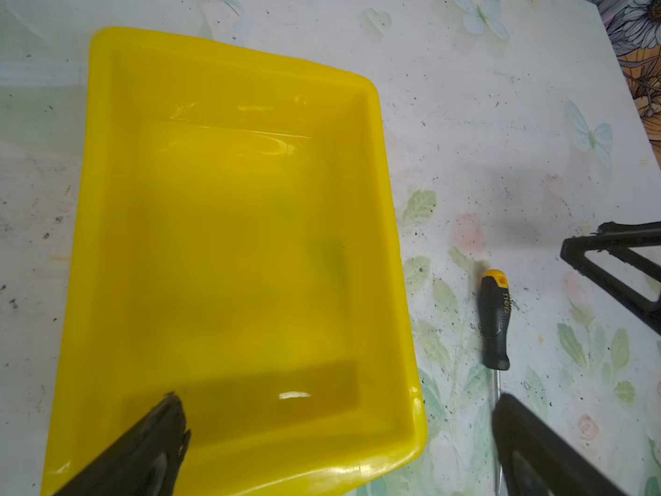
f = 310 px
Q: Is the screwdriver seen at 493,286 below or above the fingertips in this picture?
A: Above
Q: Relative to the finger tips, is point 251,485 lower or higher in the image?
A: Lower
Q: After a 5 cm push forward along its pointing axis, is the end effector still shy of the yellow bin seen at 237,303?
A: Yep
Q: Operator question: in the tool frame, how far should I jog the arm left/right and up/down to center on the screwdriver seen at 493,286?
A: 14.6 cm right, then 8.4 cm down
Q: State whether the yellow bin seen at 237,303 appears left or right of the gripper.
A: Left
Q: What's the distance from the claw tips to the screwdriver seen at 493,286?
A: 24.9 cm
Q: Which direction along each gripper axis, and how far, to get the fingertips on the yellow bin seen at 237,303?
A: 7.4 cm left, then 5.7 cm down, then 12.6 cm forward
